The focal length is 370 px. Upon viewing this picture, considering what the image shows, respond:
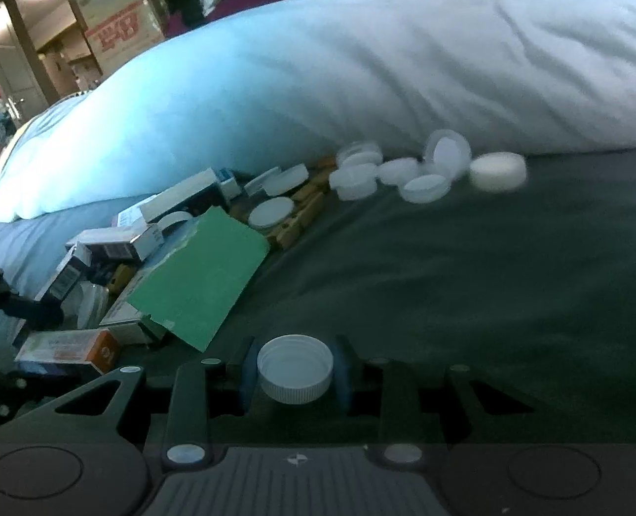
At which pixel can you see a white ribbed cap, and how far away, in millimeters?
(294, 368), 125 millimeters

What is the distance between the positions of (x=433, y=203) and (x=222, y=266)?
0.147 meters

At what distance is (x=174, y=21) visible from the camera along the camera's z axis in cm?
134.5

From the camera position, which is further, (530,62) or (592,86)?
(530,62)

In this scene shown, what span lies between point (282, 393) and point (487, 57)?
286mm

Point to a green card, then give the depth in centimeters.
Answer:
[199,275], 21.7 centimeters

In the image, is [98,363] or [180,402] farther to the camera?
[98,363]

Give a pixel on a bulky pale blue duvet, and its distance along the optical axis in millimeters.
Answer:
[338,82], 306 millimeters

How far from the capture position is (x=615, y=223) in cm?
16.5

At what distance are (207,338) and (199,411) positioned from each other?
0.135 meters

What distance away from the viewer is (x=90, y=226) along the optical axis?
43.7 cm

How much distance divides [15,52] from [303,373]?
10.246 feet

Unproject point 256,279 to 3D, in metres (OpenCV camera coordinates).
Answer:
(-0.040, 0.014, 0.238)

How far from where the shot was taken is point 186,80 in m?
0.389

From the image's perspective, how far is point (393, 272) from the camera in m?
0.202

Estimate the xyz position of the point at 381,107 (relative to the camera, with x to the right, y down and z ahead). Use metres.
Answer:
(0.055, -0.127, 0.290)

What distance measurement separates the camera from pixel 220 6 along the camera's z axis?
130.8 cm

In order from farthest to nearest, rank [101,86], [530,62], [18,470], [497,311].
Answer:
[101,86], [530,62], [497,311], [18,470]

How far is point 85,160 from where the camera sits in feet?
1.583

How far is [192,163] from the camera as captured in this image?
40.5 centimetres
